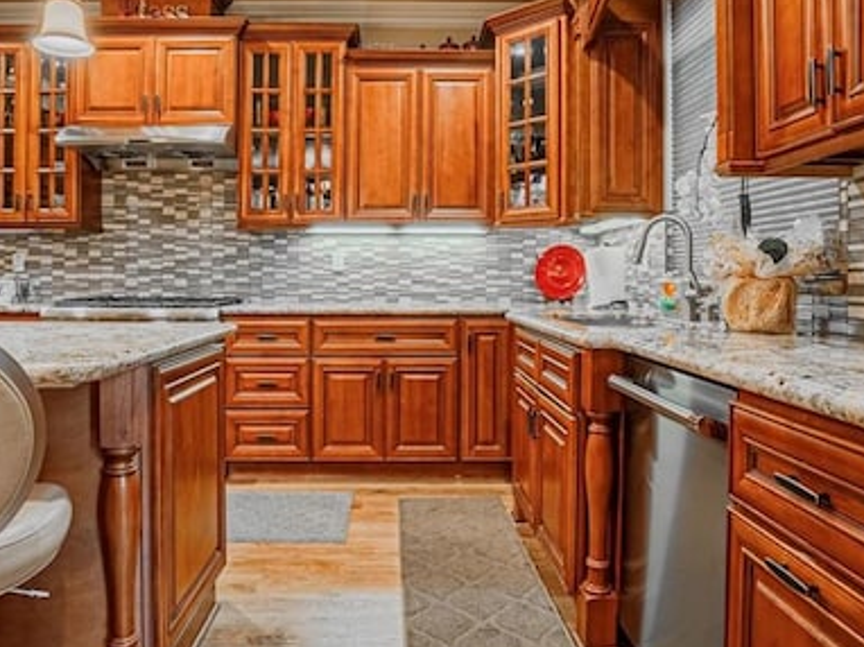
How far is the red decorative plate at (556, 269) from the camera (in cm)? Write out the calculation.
Edge pixels: (561, 242), (561, 302)
True span ≈ 32.1 cm
Span in pixels = 302 − 242 = 60 px
Focal length ≈ 720 px
Distance from the camera = focal length × true span / span in pixels = 720 × 32.1 / 60 = 385.2 cm
